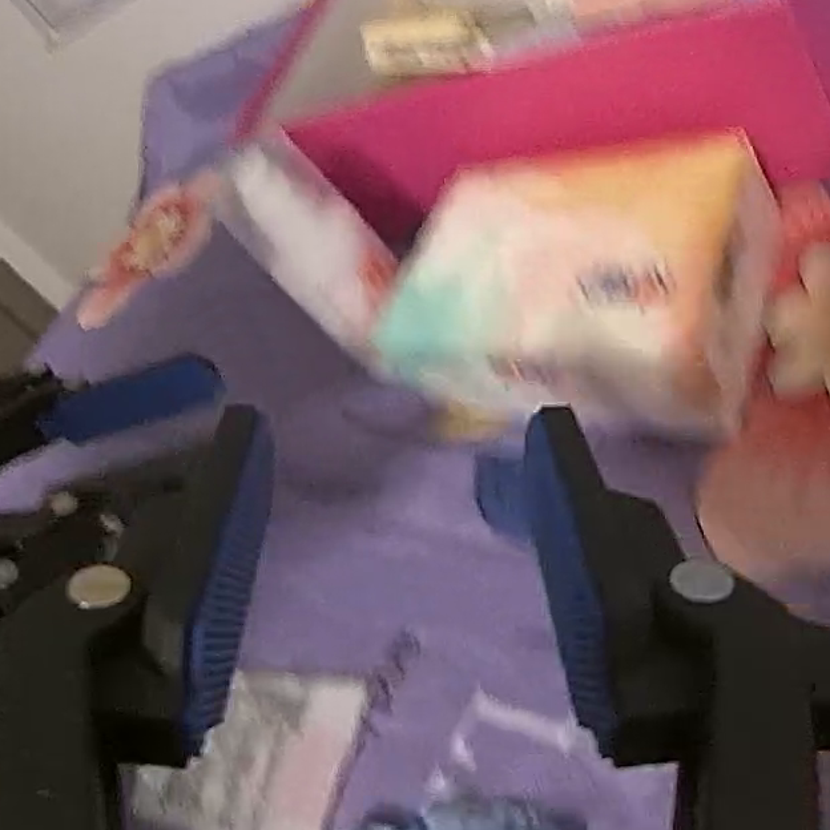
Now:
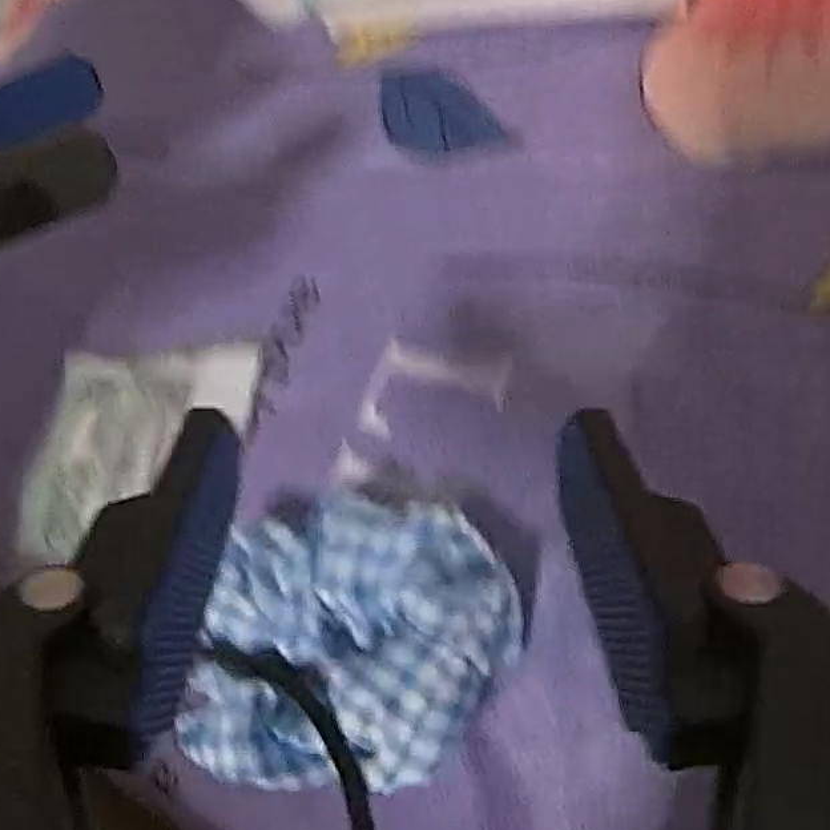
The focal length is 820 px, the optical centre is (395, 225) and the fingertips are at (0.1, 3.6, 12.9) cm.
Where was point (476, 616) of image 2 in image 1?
out of view
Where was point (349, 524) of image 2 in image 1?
[441, 815]
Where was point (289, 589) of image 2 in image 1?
out of view
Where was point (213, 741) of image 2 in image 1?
out of view
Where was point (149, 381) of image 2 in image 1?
[265, 694]
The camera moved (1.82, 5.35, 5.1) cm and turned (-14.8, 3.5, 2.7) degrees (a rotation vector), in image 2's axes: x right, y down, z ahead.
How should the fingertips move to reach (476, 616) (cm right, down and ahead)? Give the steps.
Match in image 1: out of view, so can't triangulate
Estimated depth: about 14.5 cm
Right of the camera: about 1.6 cm
Down from the camera: about 7.6 cm
Offset = (right, down, depth) - fingertips = (1.6, 7.6, 14.5) - (0.1, 3.6, 12.9) = (1.5, 4.0, 1.6) cm
Is that point where the fingertips would close? no
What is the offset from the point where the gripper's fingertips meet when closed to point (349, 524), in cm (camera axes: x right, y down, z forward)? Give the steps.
Match in image 1: (441, 815)
Lens distortion: too large to triangulate
Estimated depth: about 16.8 cm
Right of the camera: about -1.0 cm
Down from the camera: about 6.4 cm
Offset = (right, down, depth) - fingertips = (-1.0, 6.4, 16.8) - (0.1, 3.6, 12.9) = (-1.1, 2.8, 3.9) cm
Is that point where the fingertips would close? no
